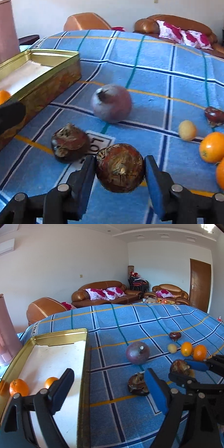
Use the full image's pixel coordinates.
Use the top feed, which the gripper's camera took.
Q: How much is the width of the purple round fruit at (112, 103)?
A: 0.048 m
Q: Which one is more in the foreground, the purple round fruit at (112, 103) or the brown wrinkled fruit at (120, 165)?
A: the brown wrinkled fruit
